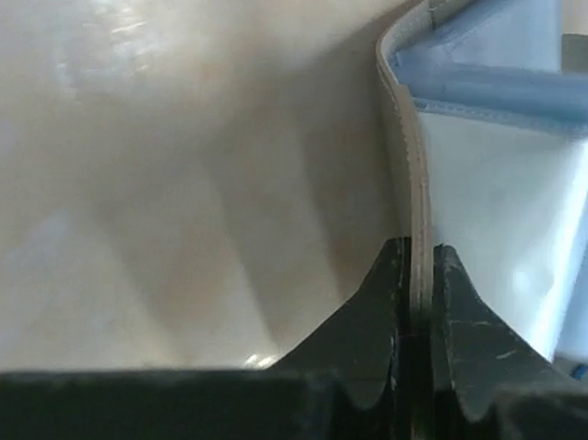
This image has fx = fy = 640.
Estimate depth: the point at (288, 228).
16.6cm.
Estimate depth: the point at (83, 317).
14.0cm.
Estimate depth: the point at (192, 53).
13.3cm.
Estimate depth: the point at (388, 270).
12.0cm.
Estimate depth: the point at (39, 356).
13.7cm.
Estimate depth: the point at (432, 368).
7.9cm.
